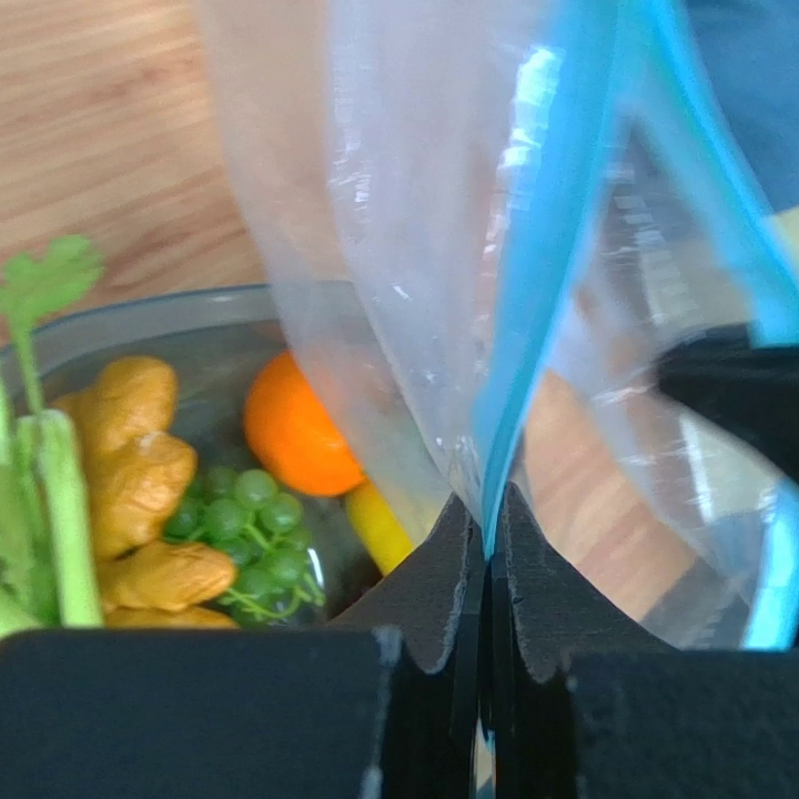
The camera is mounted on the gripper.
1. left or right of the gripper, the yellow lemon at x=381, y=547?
It's left for the yellow lemon at x=381, y=547.
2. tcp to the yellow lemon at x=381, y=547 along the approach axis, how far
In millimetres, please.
Approx. 96 mm.
